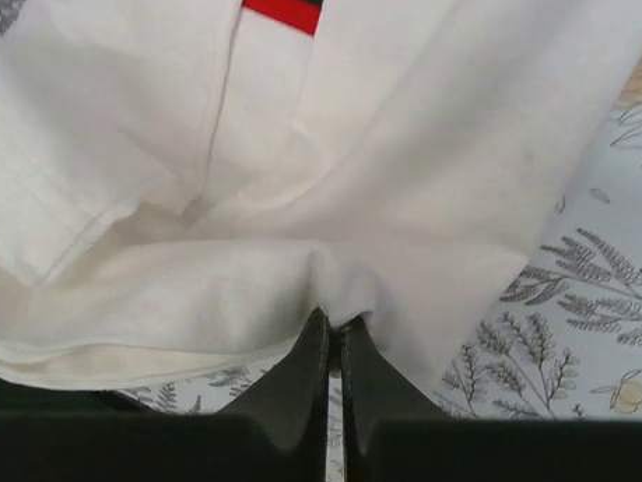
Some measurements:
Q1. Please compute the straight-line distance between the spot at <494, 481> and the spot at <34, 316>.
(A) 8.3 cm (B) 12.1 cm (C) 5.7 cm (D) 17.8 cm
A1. D

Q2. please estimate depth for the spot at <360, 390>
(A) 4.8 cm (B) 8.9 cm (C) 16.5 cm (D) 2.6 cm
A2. B

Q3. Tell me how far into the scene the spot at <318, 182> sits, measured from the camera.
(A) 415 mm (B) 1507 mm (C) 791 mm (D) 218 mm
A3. D

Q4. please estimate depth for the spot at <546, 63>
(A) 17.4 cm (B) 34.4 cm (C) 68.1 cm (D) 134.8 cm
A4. A

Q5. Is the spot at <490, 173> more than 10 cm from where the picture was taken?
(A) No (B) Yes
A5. B

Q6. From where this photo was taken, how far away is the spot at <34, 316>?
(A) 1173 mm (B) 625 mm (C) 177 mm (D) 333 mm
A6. C

